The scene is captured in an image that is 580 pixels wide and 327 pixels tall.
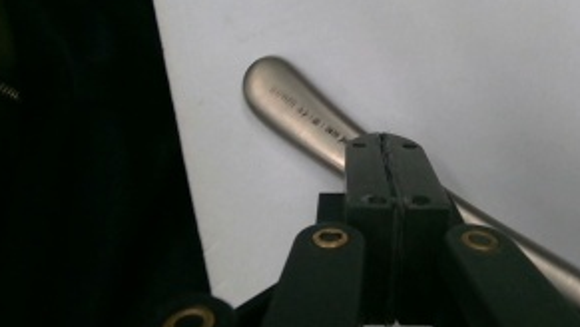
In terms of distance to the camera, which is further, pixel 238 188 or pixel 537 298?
pixel 238 188

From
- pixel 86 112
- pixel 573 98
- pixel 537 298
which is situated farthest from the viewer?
pixel 86 112

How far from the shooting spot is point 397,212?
0.073 m

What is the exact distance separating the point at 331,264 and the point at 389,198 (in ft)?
0.059

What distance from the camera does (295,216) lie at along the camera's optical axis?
119mm

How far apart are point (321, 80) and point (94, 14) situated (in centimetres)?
10.7

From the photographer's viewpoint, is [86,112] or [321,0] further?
[86,112]

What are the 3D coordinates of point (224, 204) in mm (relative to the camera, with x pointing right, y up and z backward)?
(-18, -11, -125)

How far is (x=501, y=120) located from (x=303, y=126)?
0.055 meters

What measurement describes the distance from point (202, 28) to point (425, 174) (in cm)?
9.4

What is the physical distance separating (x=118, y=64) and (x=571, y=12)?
0.158 metres

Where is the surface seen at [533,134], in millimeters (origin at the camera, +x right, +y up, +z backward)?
(66, 8, -110)

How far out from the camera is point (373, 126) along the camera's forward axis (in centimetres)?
12.1

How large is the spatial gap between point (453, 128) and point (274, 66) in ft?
0.182

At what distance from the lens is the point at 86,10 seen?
0.592ft

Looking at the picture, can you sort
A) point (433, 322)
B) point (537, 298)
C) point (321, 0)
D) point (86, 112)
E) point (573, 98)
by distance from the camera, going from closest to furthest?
point (537, 298)
point (433, 322)
point (573, 98)
point (321, 0)
point (86, 112)

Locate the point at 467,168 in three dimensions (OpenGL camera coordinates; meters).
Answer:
(0.048, -0.001, -0.112)

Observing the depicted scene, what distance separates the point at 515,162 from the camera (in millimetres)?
109

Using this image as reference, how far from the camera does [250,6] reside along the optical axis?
142 mm

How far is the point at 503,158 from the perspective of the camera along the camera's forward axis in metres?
0.110

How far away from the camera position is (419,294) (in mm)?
76

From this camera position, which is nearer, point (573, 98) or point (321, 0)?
point (573, 98)

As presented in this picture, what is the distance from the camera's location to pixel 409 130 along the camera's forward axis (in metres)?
0.118
